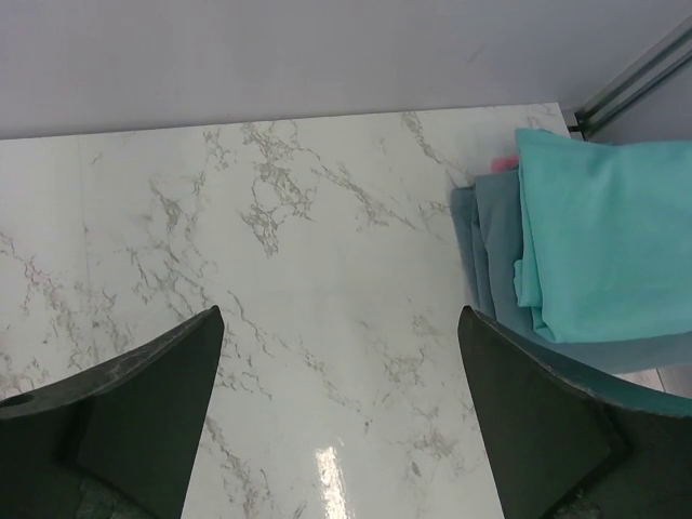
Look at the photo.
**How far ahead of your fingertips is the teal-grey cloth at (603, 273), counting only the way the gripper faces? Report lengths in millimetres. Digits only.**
123

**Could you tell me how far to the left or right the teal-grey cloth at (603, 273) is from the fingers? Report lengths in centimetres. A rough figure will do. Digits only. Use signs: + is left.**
-21

